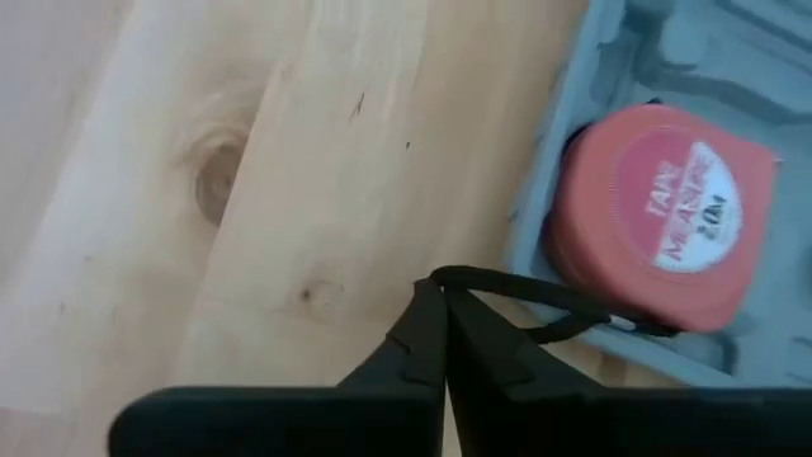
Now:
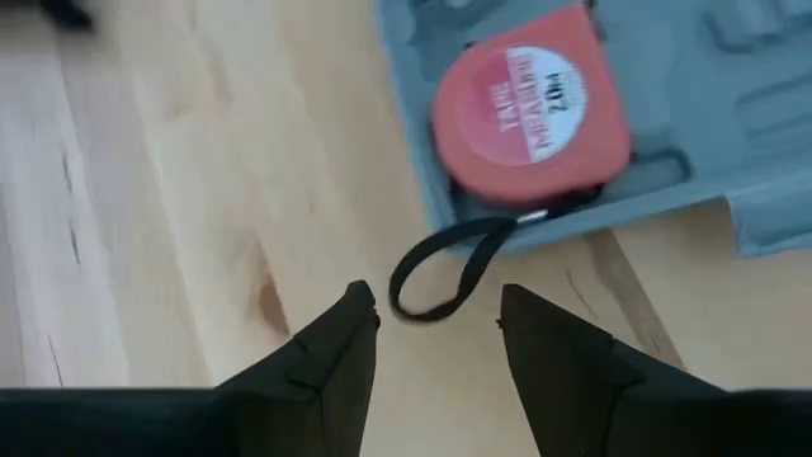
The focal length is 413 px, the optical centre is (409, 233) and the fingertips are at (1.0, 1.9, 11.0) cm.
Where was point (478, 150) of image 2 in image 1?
[614, 211]
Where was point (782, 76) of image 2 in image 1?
out of view
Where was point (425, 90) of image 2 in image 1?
[586, 106]
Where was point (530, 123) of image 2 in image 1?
[675, 226]
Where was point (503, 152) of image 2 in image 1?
[632, 232]
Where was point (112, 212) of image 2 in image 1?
out of view
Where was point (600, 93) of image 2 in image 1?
[745, 248]
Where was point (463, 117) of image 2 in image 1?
[619, 166]
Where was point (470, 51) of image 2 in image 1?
[654, 106]
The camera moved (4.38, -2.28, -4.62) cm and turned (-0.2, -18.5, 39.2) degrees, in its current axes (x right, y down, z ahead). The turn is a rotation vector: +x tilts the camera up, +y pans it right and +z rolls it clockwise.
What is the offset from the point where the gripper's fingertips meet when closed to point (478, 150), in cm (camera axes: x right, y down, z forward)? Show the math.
In image 1: (614, 211)
Lens distortion: small
Corrected for the turn = (614, 211) rotated by (0.2, 18.5, -39.2) degrees = (725, 0)
Shift in x = 725 − 478 = 247 px
Pixels from centre = 725 − 409 = 316 px
Depth = (focal length × move right − pixels from centre × move ahead) ÷ shift = (413 × 4.38 − 316 × (-4.62)) ÷ 247 = (1808.94 − (-1459.92)) ÷ 247 = 3268.86 ÷ 247 = 13.2 cm
Right of the camera = (x − centre x) × depth ÷ focal length = (478 − 409) × 13.2 ÷ 413 = 2.2 cm
Down from the camera = (y − centre y) × depth ÷ focal length = (150 − 233) × 13.2 ÷ 413 = -2.7 cm
From the fingertips = (right, down, depth) − fingertips = (2.2, -2.7, 13.2) − (1.0, 1.9, 11.0) = (1.2, -4.6, 2.2) cm
Between the fingers? no
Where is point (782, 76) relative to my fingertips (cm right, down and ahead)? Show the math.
In image 1: out of view, so can't triangulate
Depth ≈ 12.8 cm
Right of the camera = (x − centre x) × depth ÷ focal length = (782 − 409) × 12.8 ÷ 413 = 11.6 cm
Down from the camera = (y − centre y) × depth ÷ focal length = (76 − 233) × 12.8 ÷ 413 = -4.9 cm
From the fingertips = (right, down, depth) − fingertips = (11.6, -4.9, 12.8) − (1.0, 1.9, 11.0) = (10.6, -6.8, 1.8) cm
Between the fingers? no
